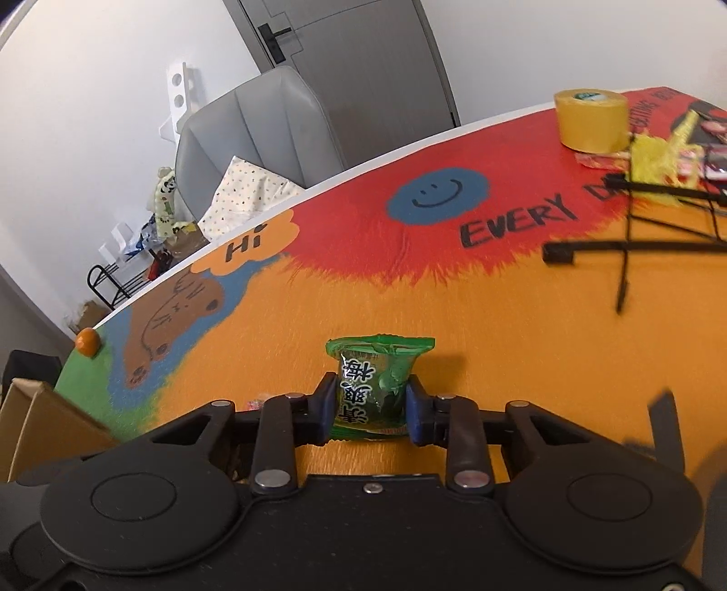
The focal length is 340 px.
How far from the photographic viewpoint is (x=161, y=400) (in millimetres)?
247

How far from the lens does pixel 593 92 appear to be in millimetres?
249

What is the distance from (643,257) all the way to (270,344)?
0.885 ft

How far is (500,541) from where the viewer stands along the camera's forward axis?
0.040 meters

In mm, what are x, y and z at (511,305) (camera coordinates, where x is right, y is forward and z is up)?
(81, 189, -3)

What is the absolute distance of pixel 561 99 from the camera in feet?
0.822

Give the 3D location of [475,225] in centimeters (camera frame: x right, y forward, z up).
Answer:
(7.8, 24.7, 5.7)

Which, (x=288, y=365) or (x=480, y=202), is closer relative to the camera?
(x=288, y=365)

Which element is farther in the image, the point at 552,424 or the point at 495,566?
the point at 552,424

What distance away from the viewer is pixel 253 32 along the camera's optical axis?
1195 mm

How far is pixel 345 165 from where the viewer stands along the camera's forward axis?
31.25 inches

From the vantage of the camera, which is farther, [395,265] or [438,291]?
[395,265]

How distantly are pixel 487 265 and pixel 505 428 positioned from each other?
0.485 ft

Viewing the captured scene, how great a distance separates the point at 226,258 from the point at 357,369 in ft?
0.964

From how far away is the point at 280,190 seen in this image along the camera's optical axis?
32.93 inches

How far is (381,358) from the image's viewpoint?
0.134m

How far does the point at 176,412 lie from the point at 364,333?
168mm

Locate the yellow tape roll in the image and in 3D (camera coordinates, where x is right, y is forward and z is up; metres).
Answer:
(591, 121), at (0.202, 0.235, 0.166)
